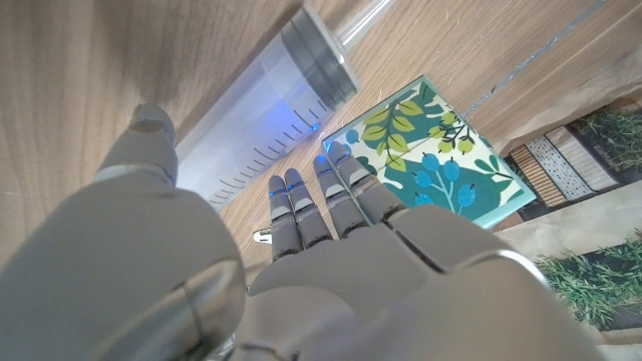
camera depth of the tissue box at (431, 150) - 7.1 in.
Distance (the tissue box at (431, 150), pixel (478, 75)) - 5.5 in.
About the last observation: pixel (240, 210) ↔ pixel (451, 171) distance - 8.9 in.
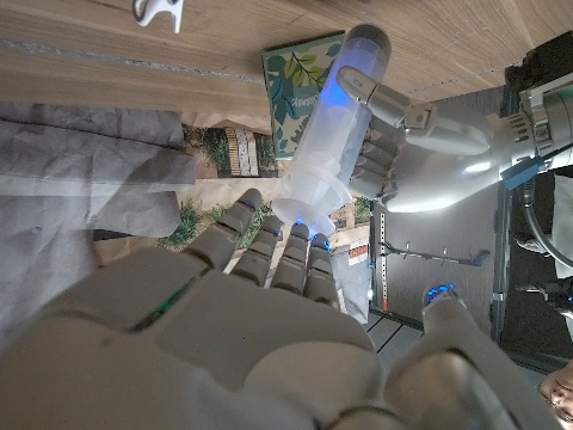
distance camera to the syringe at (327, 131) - 7.8 in.
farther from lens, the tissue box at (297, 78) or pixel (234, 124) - Pixel (234, 124).
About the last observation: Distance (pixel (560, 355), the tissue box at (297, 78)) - 92.3 in.
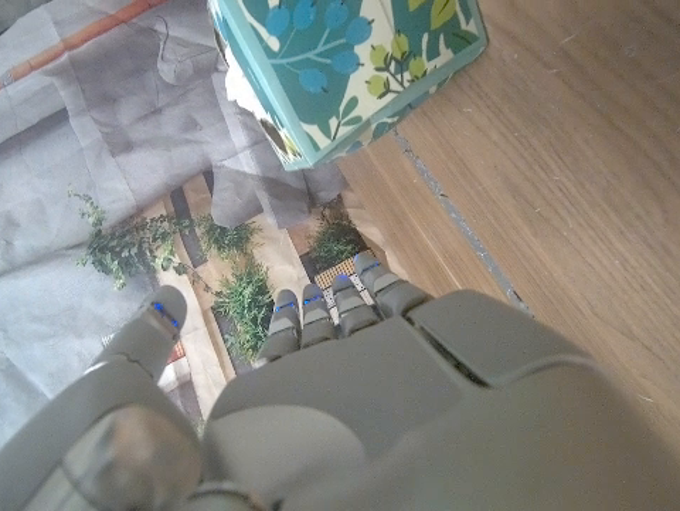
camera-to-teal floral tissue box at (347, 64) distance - 6.9 in.
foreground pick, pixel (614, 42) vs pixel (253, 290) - Pixel (614, 42).
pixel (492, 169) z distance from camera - 10.0 in.
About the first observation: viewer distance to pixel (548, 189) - 16.6 in.
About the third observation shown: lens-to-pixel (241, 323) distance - 21.8 in.
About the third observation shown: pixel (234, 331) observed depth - 21.8 in.
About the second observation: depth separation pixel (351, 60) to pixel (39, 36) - 2.6 in.
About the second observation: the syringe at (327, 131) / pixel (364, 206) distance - 41.7 in.
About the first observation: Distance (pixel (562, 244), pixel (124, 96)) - 25.0 in.
